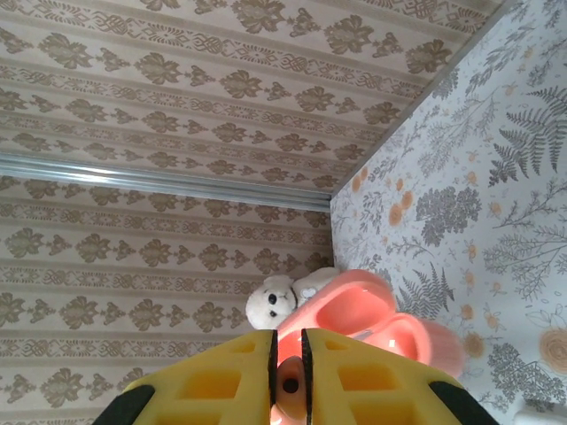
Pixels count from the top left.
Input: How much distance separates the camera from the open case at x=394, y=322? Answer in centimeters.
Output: 11.3 cm
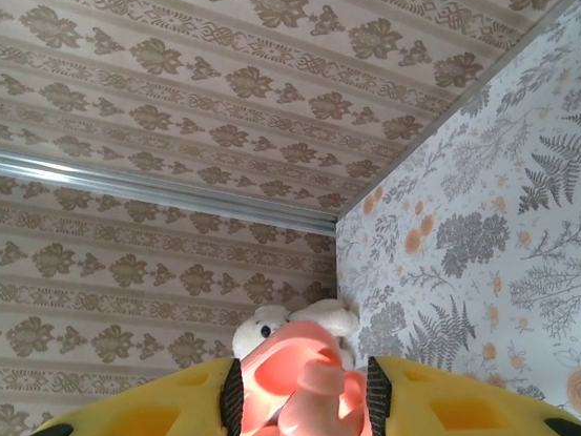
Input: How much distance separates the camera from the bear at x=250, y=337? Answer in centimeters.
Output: 74.9 cm
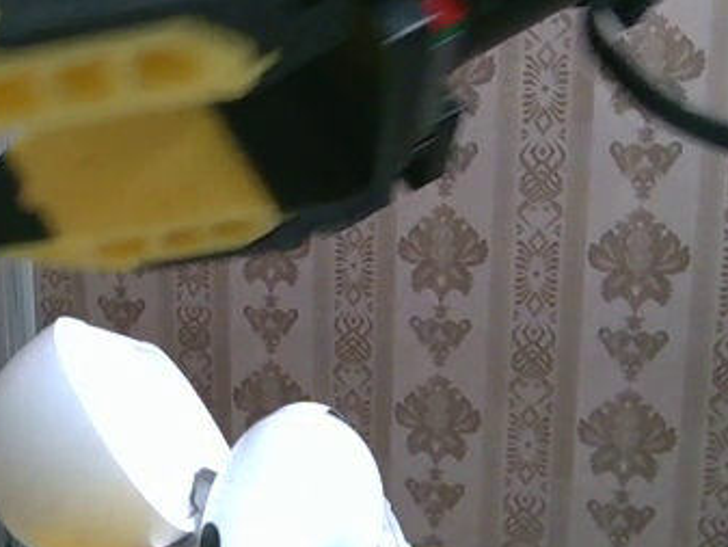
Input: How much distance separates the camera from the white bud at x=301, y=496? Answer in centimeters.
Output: 6.7 cm
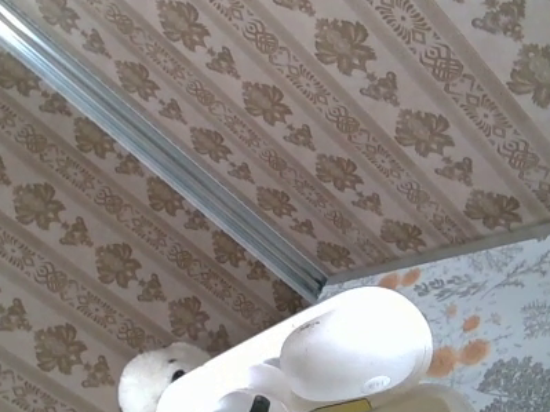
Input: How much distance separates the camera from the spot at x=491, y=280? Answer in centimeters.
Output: 61.5 cm
